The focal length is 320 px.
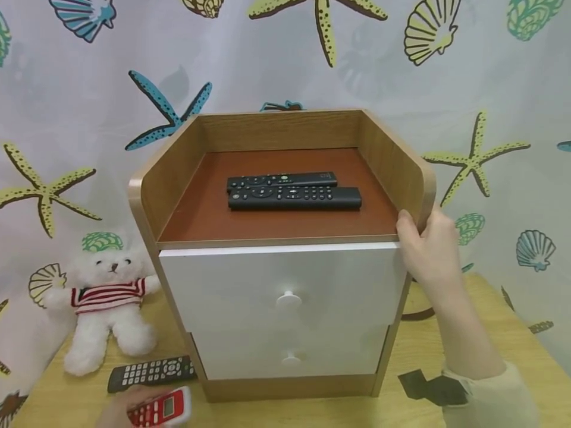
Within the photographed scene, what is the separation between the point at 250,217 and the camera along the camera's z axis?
37.8 centimetres

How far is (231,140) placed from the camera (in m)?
0.554

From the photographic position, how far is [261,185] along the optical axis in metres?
0.418

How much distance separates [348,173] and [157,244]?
28.4 cm

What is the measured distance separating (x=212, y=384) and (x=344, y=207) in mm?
392

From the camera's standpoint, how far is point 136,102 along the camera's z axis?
21.40 inches

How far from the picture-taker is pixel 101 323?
0.659 metres

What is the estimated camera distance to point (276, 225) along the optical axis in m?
0.366

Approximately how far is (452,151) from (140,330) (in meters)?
0.752

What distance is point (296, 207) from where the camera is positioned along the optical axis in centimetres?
38.1

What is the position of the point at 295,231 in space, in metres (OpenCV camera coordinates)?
(0.012, 0.022, 0.357)

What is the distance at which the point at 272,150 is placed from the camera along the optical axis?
0.561 metres

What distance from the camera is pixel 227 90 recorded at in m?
0.536

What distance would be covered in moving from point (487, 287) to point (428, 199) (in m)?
0.592

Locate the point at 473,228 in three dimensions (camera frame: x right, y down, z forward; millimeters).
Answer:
(439, 37, 732)

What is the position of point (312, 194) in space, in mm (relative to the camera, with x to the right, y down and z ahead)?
(34, -27, 386)

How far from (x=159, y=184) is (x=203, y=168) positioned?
158 mm

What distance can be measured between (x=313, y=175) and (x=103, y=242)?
0.566 metres
